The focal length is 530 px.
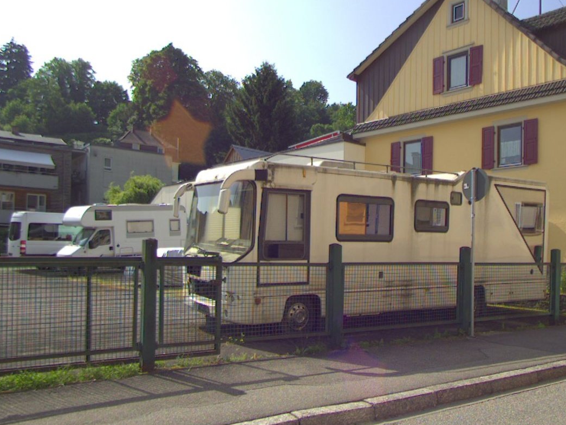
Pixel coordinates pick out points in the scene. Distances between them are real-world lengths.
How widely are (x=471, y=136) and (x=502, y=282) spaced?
6.63 m

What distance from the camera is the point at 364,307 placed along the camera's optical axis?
10.1 m

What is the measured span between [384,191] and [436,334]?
276 centimetres

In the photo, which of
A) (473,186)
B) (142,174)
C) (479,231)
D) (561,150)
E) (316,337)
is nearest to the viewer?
(316,337)

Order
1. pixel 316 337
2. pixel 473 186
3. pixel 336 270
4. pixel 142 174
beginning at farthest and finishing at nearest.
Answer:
pixel 142 174
pixel 473 186
pixel 316 337
pixel 336 270

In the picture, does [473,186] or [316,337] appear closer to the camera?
[316,337]

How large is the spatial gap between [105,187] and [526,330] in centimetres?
5050

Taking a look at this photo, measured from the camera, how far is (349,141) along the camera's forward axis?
67.0ft

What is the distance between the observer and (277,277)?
8.95m

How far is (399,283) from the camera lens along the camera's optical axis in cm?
1046

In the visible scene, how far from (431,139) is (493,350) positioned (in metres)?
11.7

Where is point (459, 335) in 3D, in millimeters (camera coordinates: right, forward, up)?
(3120, 9285, -2088)

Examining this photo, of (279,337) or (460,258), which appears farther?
(460,258)

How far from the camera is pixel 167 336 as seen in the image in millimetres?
8839

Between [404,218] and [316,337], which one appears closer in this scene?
[316,337]

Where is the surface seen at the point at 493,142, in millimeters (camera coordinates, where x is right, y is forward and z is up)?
(6714, 17033, 2124)

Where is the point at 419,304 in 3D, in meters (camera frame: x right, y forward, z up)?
(2.82, 10.90, -1.83)

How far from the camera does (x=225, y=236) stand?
1105 centimetres

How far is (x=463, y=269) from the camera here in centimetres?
975

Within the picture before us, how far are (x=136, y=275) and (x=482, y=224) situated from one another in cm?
816

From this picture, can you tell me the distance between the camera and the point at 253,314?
28.7 ft

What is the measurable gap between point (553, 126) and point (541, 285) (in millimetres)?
5027

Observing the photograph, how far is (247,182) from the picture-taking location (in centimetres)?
878
